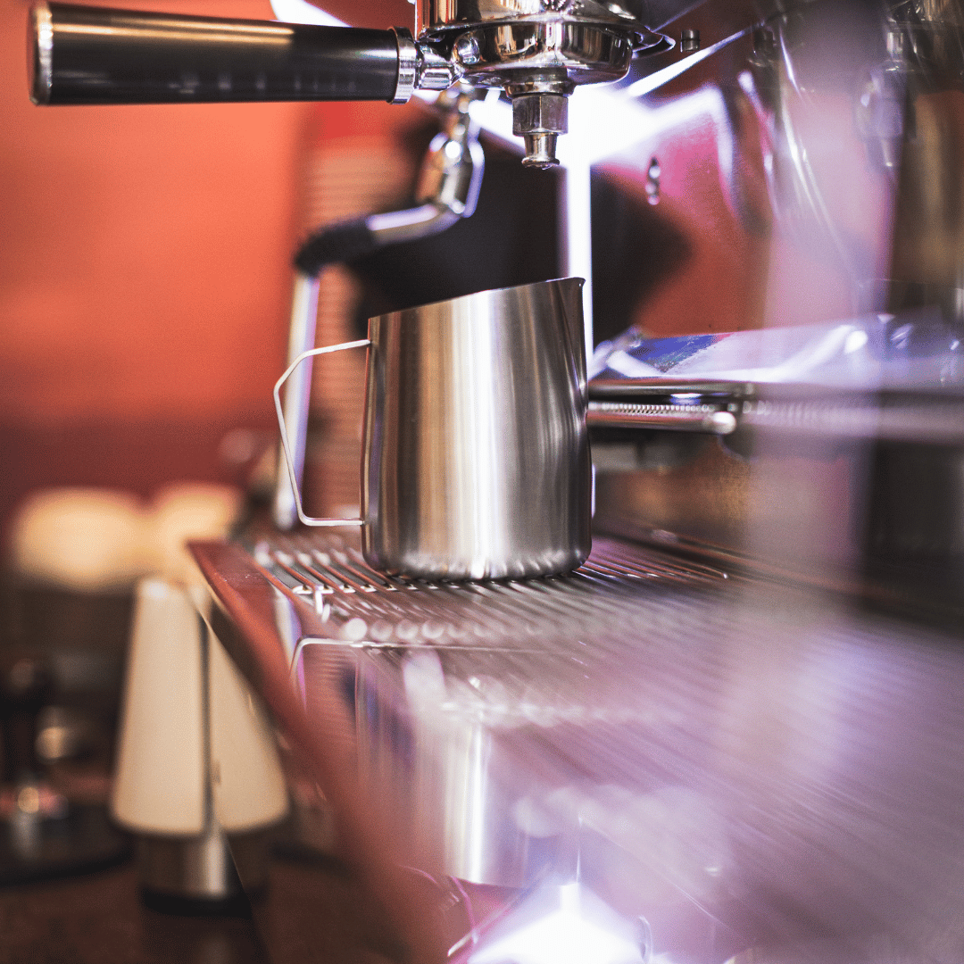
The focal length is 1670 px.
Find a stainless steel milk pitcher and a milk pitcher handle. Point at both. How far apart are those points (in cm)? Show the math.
Stainless steel milk pitcher: pixel (474, 436), depth: about 58.4 cm
Milk pitcher handle: pixel (285, 429), depth: about 63.8 cm
Gap in the image plane: about 7.3 cm
Depth gap = 63.8 - 58.4 = 5.4 cm
Straight-line distance = sqrt(gap in the image plane^2 + depth gap^2) = sqrt(7.3^2 + 5.4^2) = 9.1 cm
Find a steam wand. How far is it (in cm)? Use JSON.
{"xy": [369, 237], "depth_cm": 78.7}
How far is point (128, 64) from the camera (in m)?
0.550
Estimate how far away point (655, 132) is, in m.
0.671
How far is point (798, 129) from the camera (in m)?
0.578
